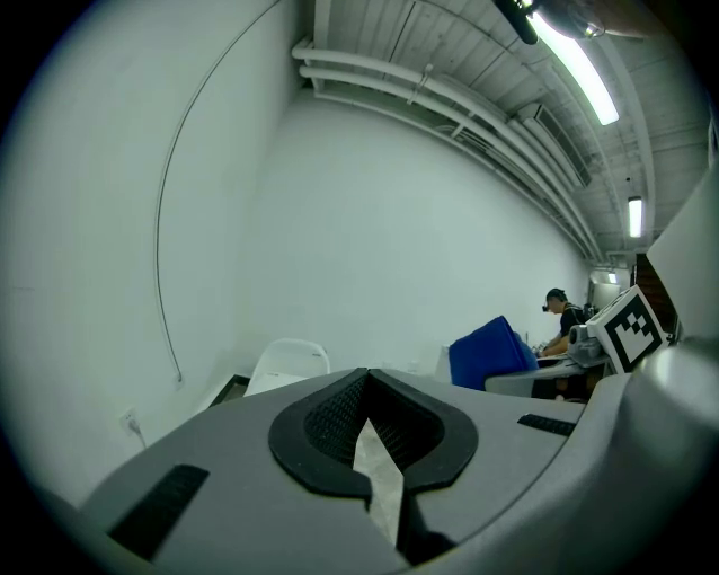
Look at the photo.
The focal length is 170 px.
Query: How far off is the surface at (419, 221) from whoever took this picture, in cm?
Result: It's 133.3 cm away.
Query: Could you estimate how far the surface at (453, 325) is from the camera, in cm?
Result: Looks like 142.6 cm.
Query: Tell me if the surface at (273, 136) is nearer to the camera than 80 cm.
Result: no
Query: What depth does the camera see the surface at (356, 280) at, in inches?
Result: Roughly 50.7 in from the viewpoint.
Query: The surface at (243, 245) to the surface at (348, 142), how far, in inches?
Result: About 48.2 in.
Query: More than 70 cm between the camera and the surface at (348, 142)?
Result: yes
